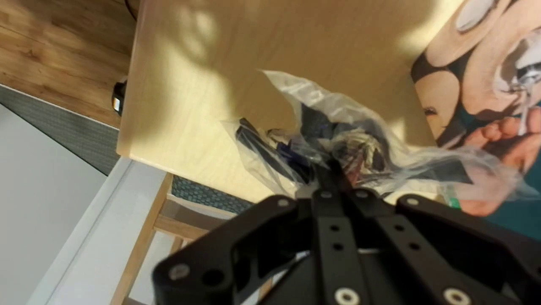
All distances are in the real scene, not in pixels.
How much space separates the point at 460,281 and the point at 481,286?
1.1 centimetres

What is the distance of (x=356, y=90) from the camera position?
38.3 cm

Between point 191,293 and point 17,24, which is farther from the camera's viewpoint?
point 17,24

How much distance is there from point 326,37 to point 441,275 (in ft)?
1.011

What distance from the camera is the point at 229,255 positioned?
93 millimetres

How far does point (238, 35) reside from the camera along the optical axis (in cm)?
34.8

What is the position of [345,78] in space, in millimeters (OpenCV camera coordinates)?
(89, -90, 373)

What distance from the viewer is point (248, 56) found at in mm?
365

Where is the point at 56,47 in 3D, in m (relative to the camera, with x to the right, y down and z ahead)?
(-0.883, -0.431, 1.268)

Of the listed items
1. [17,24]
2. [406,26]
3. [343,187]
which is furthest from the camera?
[17,24]

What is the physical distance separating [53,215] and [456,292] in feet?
5.882

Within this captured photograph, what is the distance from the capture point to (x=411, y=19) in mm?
320

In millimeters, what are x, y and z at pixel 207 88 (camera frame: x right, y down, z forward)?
(-84, -84, 401)

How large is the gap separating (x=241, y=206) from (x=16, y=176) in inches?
44.24

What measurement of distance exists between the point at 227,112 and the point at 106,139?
143.9 centimetres

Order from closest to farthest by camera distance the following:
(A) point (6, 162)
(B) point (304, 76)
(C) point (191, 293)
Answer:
(C) point (191, 293) → (B) point (304, 76) → (A) point (6, 162)

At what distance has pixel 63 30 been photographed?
1212 millimetres

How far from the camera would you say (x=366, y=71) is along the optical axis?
365 millimetres

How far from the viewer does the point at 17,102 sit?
148.5 centimetres

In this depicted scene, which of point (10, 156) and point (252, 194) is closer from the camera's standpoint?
point (252, 194)

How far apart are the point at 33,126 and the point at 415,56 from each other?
185.2 cm

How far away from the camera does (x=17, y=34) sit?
1240 mm
